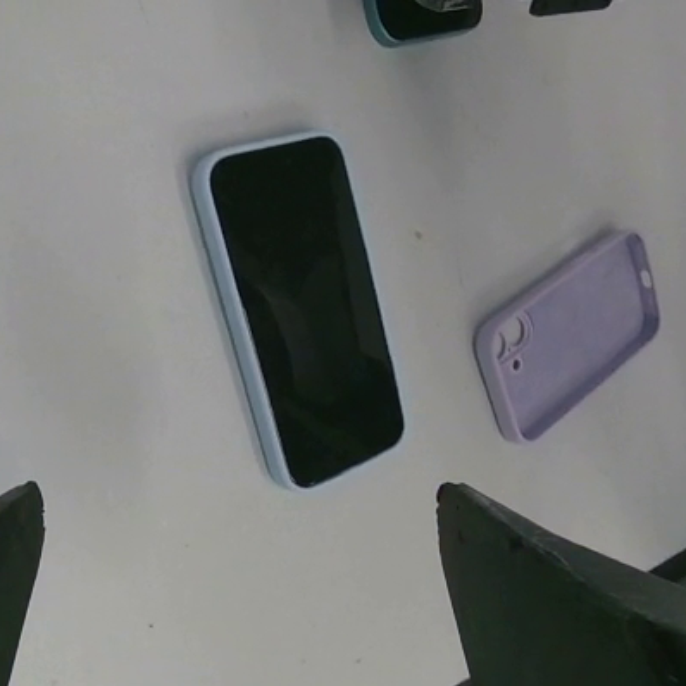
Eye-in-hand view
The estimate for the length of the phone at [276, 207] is 148 mm.
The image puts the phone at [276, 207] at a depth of 282 mm.
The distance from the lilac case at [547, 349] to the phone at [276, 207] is 201 mm.
